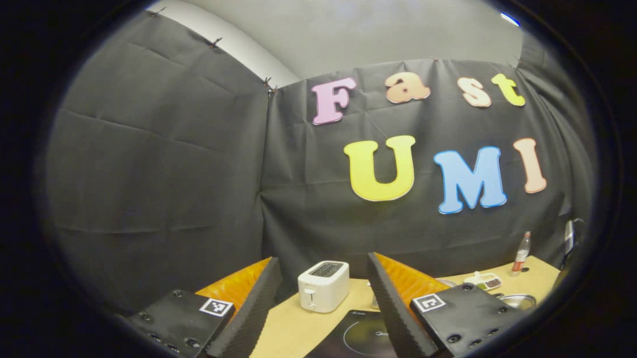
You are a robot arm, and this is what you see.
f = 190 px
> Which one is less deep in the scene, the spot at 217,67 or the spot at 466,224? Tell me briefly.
The spot at 466,224, it seems.
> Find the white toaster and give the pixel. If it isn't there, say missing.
323,284
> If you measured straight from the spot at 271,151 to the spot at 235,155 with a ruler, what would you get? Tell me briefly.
The distance is about 25.1 centimetres.
